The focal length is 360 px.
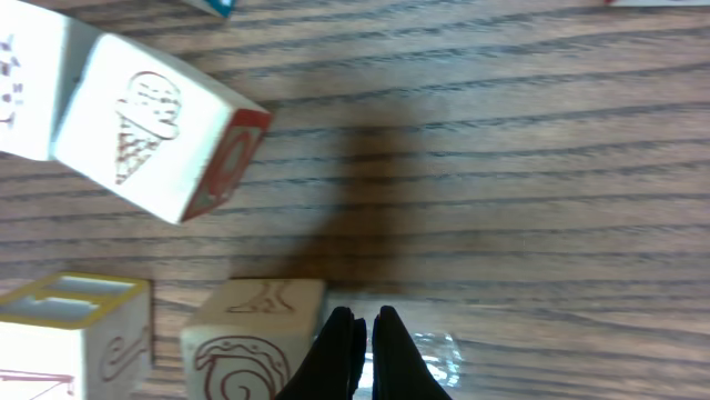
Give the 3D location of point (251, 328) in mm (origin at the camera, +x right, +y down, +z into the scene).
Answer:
(-24, 29, 82)

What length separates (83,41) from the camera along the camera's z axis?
76 mm

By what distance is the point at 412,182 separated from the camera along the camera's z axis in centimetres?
10.3

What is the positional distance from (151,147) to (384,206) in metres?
0.060

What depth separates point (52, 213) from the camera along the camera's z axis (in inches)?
4.28

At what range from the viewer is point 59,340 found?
8.2 cm

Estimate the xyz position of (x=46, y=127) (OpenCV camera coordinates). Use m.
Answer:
(-0.064, -0.015, 0.074)

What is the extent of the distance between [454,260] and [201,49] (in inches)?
3.69

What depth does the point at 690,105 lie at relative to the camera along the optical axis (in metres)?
0.097

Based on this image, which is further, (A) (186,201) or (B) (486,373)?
(B) (486,373)

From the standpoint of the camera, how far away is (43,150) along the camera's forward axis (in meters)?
0.075

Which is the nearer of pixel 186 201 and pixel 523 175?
pixel 186 201

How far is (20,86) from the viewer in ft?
0.239

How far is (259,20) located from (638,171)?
0.114 m

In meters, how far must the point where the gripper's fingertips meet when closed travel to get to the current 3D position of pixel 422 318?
0.026

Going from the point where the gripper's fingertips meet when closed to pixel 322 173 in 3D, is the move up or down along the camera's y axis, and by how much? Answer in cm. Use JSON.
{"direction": "up", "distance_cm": 4.1}

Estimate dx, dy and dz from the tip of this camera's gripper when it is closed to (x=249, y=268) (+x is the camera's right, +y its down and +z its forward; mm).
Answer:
(-32, -13, 14)

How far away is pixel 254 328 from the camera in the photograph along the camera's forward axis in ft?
0.270

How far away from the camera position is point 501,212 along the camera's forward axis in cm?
10.4

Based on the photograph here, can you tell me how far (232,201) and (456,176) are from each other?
0.066m

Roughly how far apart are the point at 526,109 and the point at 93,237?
0.436ft

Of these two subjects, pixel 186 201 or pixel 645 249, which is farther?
pixel 645 249

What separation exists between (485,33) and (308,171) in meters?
0.061

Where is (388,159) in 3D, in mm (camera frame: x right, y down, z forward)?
(9, -12, 102)

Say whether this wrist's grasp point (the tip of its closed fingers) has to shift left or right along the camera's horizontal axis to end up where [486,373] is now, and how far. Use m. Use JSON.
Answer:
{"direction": "right", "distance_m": 0.042}
